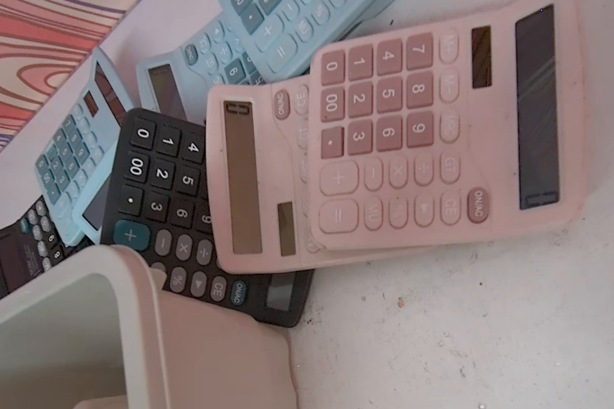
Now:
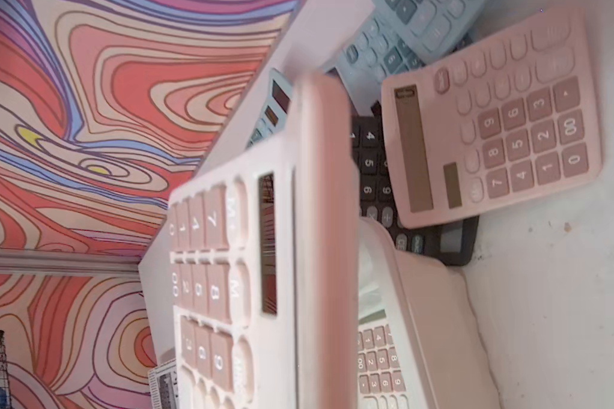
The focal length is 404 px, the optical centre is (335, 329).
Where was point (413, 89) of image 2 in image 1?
[247, 106]
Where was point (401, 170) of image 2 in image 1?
[225, 199]
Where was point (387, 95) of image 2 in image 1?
[214, 106]
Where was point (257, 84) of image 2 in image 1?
[84, 66]
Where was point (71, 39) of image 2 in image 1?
out of view
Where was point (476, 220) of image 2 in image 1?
[309, 276]
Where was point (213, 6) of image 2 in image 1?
out of view
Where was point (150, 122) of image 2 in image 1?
out of view
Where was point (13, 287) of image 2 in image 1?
out of view
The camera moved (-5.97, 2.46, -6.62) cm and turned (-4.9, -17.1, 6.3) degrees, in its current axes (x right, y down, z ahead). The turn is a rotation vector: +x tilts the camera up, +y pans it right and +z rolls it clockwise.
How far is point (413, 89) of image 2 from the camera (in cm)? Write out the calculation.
Same point in image 1: (247, 106)
Lens distortion: small, but non-square pixels can throw off triangulation
Estimated depth ~ 33.4 cm
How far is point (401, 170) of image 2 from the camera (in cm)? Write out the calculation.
Same point in image 1: (225, 199)
Lens distortion: small, but non-square pixels can throw off triangulation
Estimated depth ~ 33.9 cm
